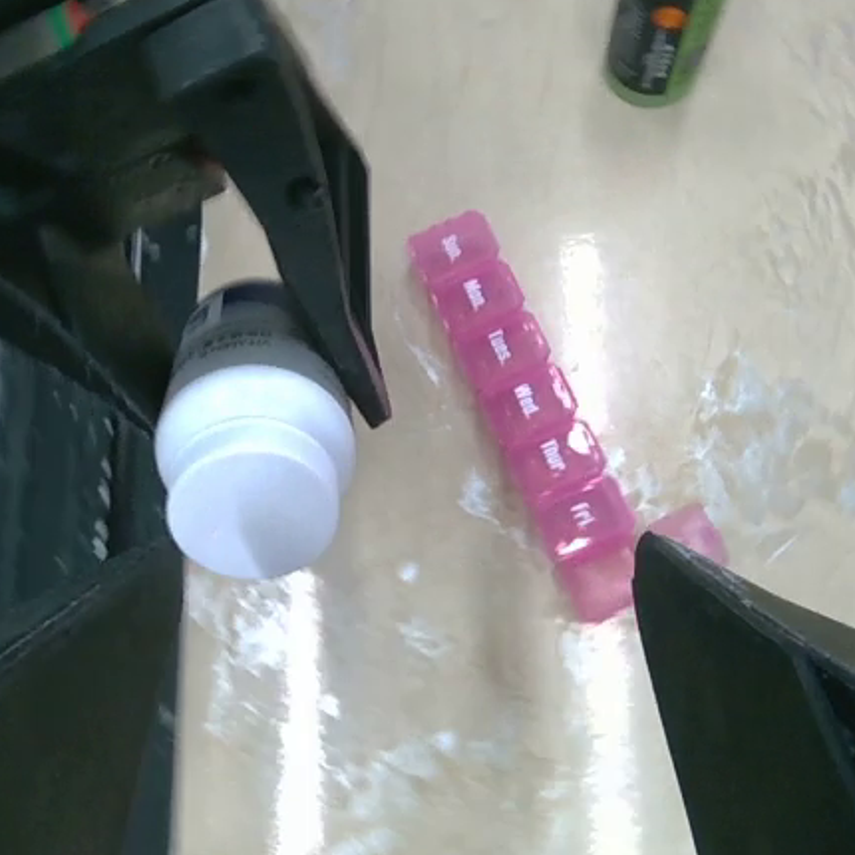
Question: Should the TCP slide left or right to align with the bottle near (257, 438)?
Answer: left

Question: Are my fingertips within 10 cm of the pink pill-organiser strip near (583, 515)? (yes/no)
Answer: no

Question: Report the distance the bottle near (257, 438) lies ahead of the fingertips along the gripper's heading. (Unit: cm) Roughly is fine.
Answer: 3

